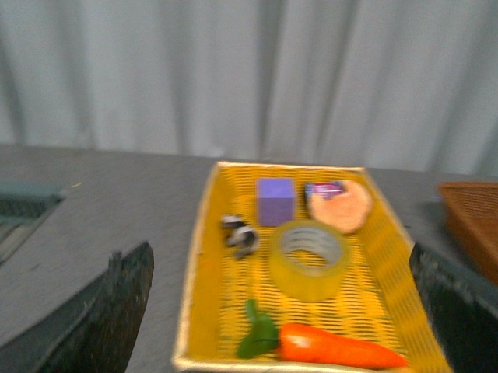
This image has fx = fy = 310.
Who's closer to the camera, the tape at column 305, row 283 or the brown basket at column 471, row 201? The closer one is the tape.
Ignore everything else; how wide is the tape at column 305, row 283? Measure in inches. About 3.9 in, judging by the image.
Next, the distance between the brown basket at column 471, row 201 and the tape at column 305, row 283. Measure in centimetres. ~40.2 cm
